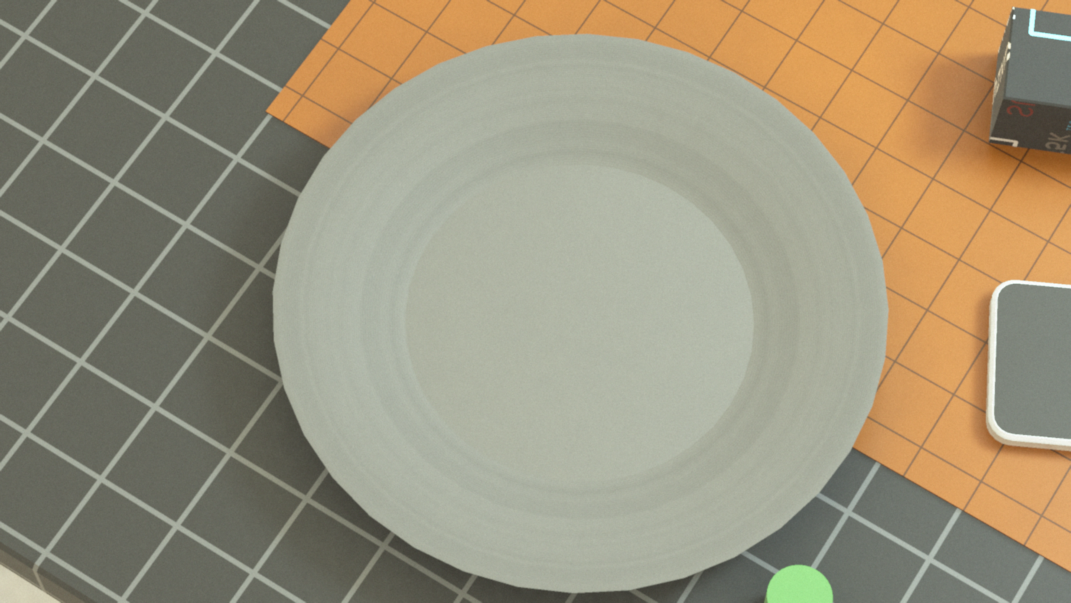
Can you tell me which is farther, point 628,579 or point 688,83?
point 688,83

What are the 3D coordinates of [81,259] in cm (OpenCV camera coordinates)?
(-18.2, -1.7, 111.8)

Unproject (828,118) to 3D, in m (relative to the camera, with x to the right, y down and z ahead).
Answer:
(0.121, -0.075, 1.147)

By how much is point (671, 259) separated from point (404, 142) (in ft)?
0.385

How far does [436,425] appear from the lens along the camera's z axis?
108.2 centimetres

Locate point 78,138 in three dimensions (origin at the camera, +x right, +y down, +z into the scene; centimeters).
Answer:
(-18.7, -6.7, 114.1)

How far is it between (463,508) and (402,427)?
4.2 centimetres

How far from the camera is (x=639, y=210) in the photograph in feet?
3.686

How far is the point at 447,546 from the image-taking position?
1.045 m

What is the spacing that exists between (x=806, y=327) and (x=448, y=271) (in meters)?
0.144

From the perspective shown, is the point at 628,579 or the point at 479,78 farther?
the point at 479,78

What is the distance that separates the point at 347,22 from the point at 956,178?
260 millimetres

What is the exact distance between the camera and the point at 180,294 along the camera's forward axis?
3.646 feet

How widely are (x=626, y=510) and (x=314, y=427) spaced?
0.124m

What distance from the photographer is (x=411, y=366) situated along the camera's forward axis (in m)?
1.094

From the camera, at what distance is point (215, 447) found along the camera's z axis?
108.4 centimetres

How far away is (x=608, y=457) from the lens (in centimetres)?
107.8

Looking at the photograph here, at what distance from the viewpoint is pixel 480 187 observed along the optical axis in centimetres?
112.7

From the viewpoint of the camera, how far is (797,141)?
111.9 cm

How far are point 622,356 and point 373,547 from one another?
124 millimetres
